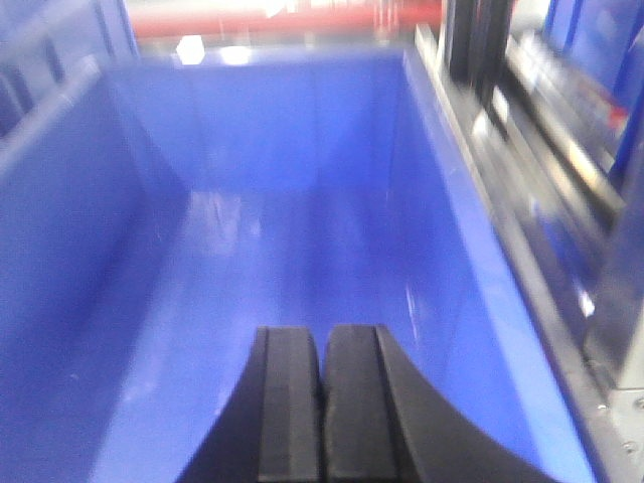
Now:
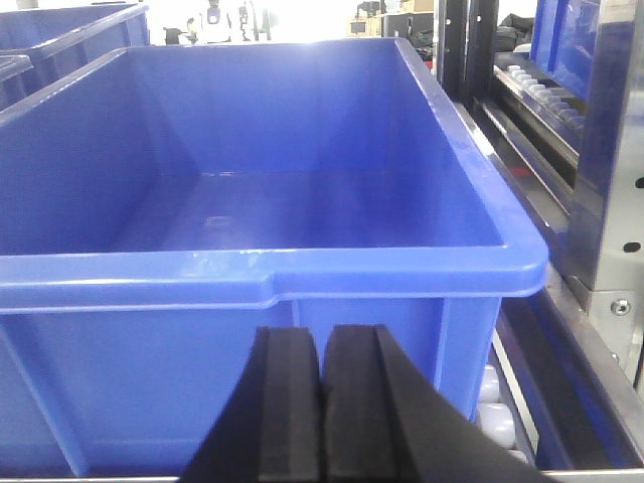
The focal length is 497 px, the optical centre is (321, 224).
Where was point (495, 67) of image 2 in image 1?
[508, 43]
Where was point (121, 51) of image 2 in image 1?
[94, 71]
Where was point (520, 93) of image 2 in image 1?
[536, 77]
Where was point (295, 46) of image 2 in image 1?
[289, 59]
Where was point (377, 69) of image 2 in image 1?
[382, 82]
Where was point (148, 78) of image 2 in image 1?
[127, 97]
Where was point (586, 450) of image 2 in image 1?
out of view
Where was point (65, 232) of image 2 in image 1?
[48, 309]
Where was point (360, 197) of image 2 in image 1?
[364, 226]
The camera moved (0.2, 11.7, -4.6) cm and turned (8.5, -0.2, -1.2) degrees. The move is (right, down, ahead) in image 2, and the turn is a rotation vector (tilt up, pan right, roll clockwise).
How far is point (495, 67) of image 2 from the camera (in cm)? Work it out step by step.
In image 1: (508, 43)
Lens distortion: small
With the camera's turn undone = (508, 43) rotated by (-8.5, 0.2, 1.2) degrees = (505, 126)
Parallax in y = 126 - 67 = 59 px
Pixels from centre = 126 - 224 = -98 px
Depth = (focal length * move down - pixels from centre * move ahead) / parallax = (497 * 11.7 - (-98) * (-4.6)) / 59 = (5814.9 - 450.8) / 59 = 5364.1 / 59 = 90.9 cm
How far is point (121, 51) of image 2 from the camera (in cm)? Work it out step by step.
In image 1: (94, 71)
Lens distortion: small
With the camera's turn undone = (94, 71) rotated by (-8.5, 0.2, 1.2) degrees = (106, 144)
Parallax in y = 144 - 51 = 93 px
Pixels from centre = 144 - 224 = -80 px
Depth = (focal length * move down - pixels from centre * move ahead) / parallax = (497 * 11.7 - (-80) * (-4.6)) / 93 = (5814.9 - 368) / 93 = 5446.9 / 93 = 58.6 cm
